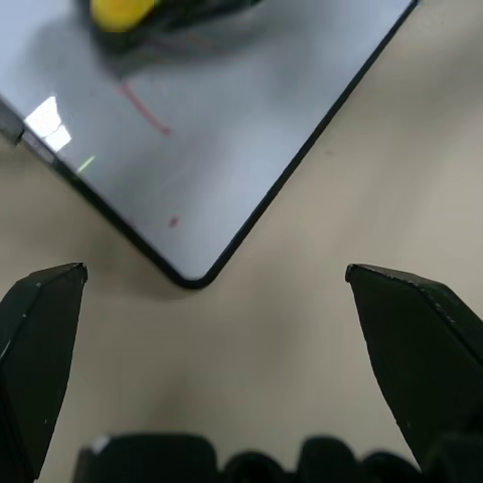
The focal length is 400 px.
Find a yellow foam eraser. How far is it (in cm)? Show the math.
Location: (116, 15)
Endpoints: (92, 16), (145, 16)
Span in the image = 145 - 92 = 53 px
Real span: about 1.8 cm
Distance from the camera = focal length * real span / span in the image = 400 * 1.8 / 53 = 13.6 cm
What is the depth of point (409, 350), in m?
0.078
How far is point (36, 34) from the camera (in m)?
0.146
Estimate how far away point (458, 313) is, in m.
0.070
